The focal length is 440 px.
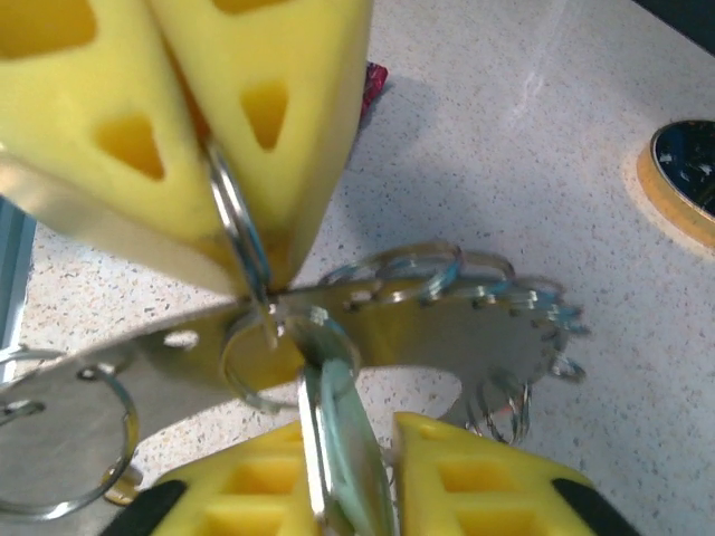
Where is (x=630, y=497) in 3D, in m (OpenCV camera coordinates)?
(0.135, 0.112, 0.215)

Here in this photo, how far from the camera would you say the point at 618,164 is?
1.229 feet

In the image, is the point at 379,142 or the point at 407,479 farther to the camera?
the point at 379,142

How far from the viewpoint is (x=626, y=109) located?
1.404 ft

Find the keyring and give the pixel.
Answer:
(506, 299)

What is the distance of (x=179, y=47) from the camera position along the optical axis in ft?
0.14

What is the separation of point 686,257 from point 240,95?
368 mm

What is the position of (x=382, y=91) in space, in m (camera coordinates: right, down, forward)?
(0.022, -0.172, 0.413)

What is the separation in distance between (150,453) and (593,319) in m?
0.27

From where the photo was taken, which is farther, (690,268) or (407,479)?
(690,268)

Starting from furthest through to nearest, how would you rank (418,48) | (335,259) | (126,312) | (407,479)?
(418,48)
(335,259)
(126,312)
(407,479)

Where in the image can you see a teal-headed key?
(337, 448)

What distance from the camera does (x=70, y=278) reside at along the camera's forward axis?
0.26 m

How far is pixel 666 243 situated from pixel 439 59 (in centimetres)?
28.3

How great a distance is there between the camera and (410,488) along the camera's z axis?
0.211 feet

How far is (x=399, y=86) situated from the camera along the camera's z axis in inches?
16.56

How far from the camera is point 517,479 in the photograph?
64mm

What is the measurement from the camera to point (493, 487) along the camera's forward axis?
71 mm

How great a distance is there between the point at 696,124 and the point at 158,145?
0.48 metres
